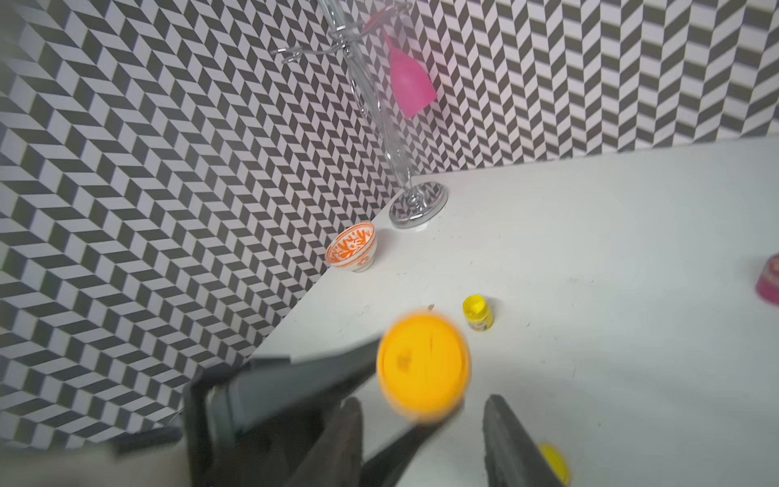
the yellow paint jar at (476, 313) fingertip range (cm) ... 25
